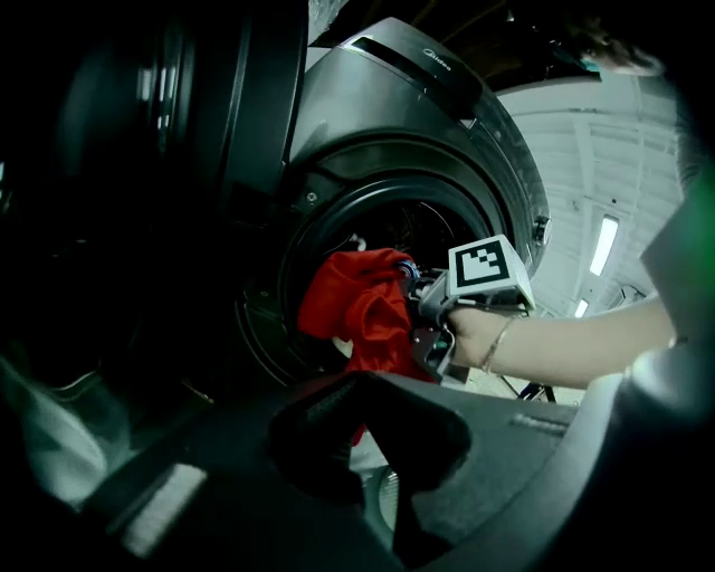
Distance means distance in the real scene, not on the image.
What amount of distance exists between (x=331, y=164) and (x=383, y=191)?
67mm

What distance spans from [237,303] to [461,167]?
0.353 metres

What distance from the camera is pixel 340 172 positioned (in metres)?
0.165

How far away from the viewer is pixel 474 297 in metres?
0.151

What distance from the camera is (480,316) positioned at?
145 millimetres

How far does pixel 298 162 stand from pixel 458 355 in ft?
0.877

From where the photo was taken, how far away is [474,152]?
16.5 cm

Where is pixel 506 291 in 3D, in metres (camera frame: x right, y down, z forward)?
(0.134, 0.005, 0.125)

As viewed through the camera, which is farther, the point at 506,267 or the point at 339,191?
the point at 339,191

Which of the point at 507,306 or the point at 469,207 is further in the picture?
the point at 469,207

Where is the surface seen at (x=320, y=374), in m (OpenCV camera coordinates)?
(-0.075, 0.168, 0.292)

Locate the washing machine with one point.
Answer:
(425, 122)

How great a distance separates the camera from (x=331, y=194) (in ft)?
0.576

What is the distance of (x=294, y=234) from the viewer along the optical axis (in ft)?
0.614

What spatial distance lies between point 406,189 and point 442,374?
0.224m

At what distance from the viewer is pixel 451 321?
0.167 m

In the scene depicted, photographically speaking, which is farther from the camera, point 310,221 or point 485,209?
point 485,209

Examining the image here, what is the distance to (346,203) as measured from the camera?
18.2cm
